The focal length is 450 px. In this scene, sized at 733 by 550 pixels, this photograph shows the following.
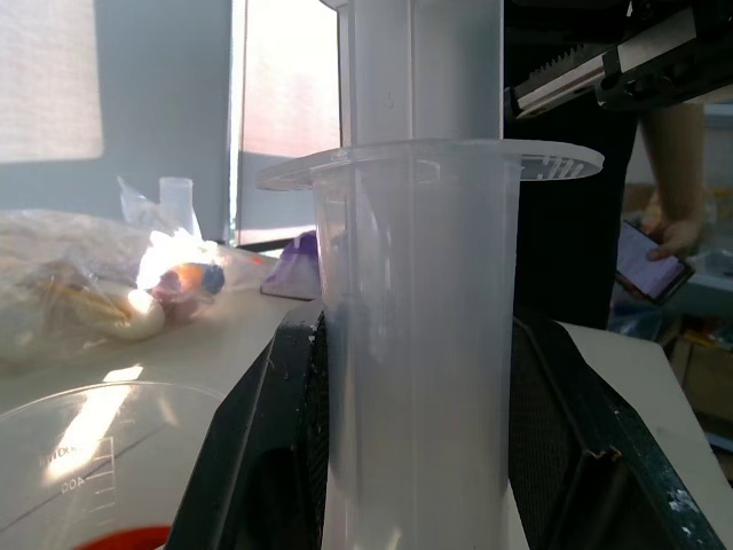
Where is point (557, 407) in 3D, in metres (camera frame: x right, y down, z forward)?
(0.027, 0.018, 0.063)

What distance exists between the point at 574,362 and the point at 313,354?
0.041 meters

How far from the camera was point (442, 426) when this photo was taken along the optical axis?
0.079 metres

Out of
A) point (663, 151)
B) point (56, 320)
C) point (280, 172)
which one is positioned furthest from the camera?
point (663, 151)

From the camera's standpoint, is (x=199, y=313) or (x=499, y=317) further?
(x=199, y=313)

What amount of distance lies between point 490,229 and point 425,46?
3.2cm

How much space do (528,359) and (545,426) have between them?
0.44 inches

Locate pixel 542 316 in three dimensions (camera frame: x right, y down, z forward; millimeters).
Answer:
(31, 7, 80)

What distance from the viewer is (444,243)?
0.240 feet

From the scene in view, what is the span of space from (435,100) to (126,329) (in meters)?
0.442

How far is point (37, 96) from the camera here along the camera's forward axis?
2.684ft

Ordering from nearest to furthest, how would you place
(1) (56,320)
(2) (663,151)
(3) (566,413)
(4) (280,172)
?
(3) (566,413) < (4) (280,172) < (1) (56,320) < (2) (663,151)

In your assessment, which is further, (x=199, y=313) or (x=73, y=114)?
(x=73, y=114)

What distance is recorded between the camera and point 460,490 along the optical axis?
0.268ft

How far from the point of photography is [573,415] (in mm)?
62

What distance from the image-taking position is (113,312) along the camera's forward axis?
0.436 m

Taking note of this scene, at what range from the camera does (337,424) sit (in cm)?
8.6

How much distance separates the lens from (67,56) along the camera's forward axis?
84.5cm

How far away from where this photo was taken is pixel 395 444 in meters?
0.081

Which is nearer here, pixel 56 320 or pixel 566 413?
pixel 566 413

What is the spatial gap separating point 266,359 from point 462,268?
3.5 cm

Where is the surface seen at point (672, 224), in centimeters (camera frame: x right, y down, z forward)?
(54.2, -9.3, 79.0)

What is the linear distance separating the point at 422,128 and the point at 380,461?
0.059 meters
